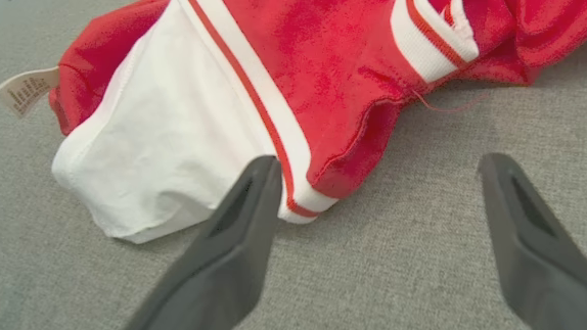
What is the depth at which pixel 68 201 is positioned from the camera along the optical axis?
0.869 feet

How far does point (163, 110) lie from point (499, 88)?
13.3 centimetres

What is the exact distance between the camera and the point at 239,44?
0.205 m

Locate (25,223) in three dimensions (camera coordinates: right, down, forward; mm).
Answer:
(-132, 28, 272)

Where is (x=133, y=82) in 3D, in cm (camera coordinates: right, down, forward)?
(-6.4, -3.4, 21.5)

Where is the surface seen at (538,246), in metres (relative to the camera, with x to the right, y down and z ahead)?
(0.039, 0.013, 0.077)

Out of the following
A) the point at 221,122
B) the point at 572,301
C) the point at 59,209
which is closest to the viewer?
the point at 572,301

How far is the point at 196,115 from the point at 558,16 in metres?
0.140

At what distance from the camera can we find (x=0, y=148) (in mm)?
326

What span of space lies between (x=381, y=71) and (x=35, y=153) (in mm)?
226

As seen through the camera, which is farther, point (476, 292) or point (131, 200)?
point (131, 200)

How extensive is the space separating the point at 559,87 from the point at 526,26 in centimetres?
2.8

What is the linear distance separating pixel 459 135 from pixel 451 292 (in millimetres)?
62

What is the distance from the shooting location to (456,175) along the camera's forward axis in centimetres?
17.8

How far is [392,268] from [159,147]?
0.325 feet

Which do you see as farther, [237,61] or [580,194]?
[237,61]

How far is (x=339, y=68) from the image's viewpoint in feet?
0.638

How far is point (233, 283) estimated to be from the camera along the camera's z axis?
83mm

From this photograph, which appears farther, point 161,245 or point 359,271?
point 161,245

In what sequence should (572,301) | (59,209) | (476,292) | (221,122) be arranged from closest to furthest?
(572,301) < (476,292) < (221,122) < (59,209)

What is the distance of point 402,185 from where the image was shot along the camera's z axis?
0.605ft

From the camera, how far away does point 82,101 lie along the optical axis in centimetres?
25.3

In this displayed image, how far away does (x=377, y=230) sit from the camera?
179 millimetres
